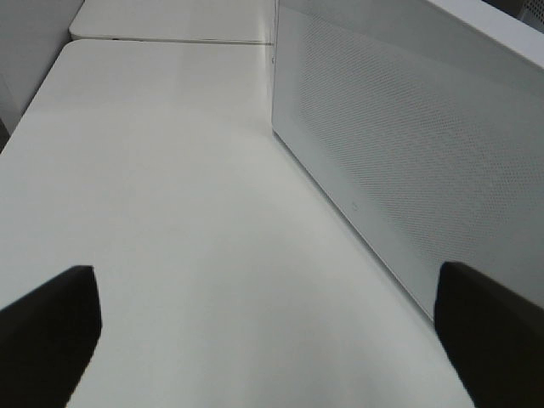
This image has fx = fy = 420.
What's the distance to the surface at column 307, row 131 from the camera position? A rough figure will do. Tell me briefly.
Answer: Maybe 0.46 metres.
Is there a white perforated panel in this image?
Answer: yep
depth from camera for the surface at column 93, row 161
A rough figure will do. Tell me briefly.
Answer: I'd estimate 0.50 metres.
